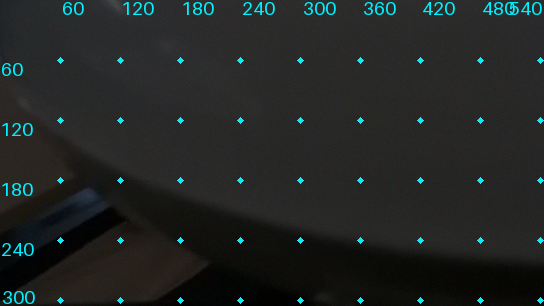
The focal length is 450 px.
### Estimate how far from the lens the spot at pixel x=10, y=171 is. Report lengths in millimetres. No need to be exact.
662

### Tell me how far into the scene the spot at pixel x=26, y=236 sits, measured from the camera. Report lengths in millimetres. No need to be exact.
599

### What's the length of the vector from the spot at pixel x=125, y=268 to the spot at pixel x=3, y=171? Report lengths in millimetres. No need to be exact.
233

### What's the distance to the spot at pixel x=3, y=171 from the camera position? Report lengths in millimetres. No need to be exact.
661

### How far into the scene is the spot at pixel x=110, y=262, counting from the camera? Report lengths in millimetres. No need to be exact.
599

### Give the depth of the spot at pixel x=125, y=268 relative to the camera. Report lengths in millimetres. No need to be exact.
588

